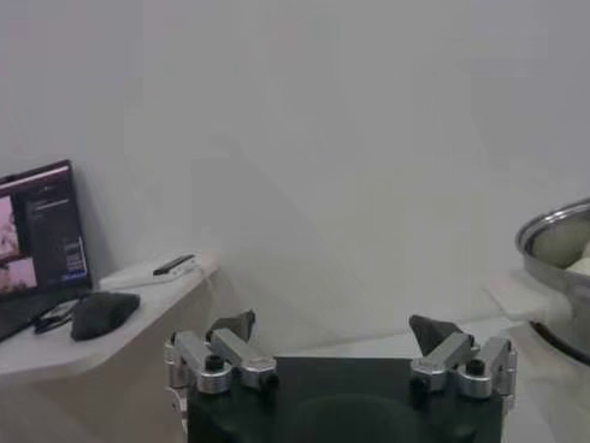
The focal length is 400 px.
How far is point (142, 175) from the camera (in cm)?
74.3
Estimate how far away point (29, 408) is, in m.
0.89
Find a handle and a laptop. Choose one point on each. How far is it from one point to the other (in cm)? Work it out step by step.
Handle: pixel (529, 302), depth ≈ 30.9 cm
Laptop: pixel (7, 225), depth ≈ 77.7 cm
Offset in the image plane ≈ 78.4 cm
Depth offset = 77.7 − 30.9 = 46.8 cm
Total distance = √(offset in the image plane² + depth offset²) = √(78.4² + 46.8²) = 91.3 cm
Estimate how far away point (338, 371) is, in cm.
16.6
